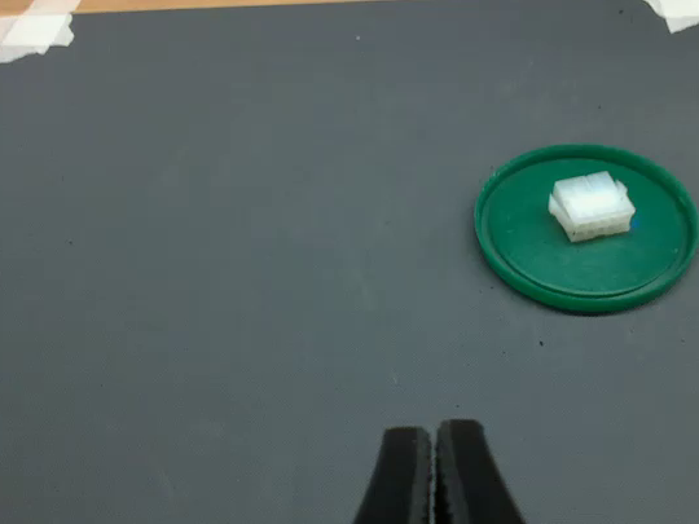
### Could you tell me whether the small white blocky plastic terminal would fit into a gap 0.013 metres wide? Return a boolean.
false

